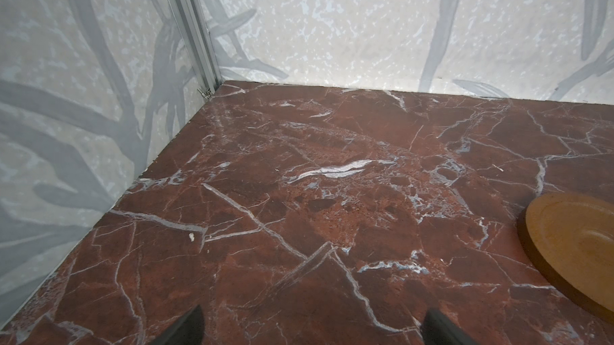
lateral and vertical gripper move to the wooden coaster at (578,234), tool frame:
Right: 22.1 cm, down: 2.6 cm.
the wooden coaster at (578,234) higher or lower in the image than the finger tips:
Higher.
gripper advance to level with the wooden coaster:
8.9 cm.
